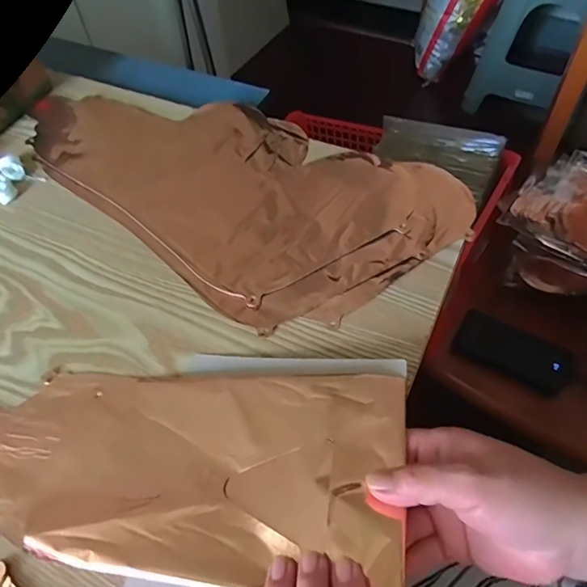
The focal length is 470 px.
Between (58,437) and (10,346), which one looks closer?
(58,437)

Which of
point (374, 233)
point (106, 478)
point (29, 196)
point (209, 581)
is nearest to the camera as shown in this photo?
point (209, 581)

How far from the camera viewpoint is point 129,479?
0.314 m

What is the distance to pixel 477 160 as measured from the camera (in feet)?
2.530

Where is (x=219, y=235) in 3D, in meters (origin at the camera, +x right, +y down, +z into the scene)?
(-0.070, -0.055, 0.448)

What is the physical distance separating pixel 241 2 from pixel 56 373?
2189 mm

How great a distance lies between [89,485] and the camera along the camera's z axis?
316 mm

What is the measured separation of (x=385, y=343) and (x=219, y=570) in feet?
0.633

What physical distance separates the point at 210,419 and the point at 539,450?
0.543m

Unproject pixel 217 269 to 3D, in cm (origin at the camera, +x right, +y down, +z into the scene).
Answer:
(-6.7, -2.1, 42.2)

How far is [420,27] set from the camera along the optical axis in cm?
198.2

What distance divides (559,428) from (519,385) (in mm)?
75

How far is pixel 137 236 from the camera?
45.2cm

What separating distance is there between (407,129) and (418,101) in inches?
51.97

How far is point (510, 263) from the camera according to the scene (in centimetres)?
80.3

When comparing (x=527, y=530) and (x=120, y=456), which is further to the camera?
(x=120, y=456)

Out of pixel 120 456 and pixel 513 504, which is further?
pixel 120 456

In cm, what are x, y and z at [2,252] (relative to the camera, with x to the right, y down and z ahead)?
(-27.7, -3.9, 45.1)

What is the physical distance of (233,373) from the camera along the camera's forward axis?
1.143 ft

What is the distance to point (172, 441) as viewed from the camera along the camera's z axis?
32.8 centimetres

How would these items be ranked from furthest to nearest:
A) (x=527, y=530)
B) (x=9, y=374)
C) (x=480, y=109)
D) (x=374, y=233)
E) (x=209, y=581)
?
(x=480, y=109) → (x=374, y=233) → (x=9, y=374) → (x=209, y=581) → (x=527, y=530)

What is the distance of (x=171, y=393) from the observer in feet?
1.149
